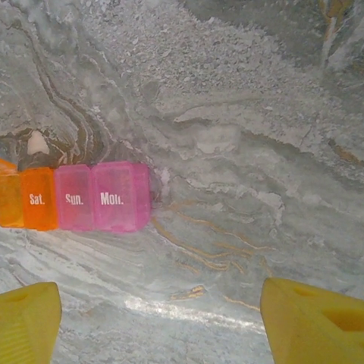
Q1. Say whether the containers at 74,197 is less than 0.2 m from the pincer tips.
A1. Yes.

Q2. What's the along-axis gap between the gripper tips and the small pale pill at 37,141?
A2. 141 mm.

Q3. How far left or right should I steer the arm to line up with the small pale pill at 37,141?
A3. 89 mm left.

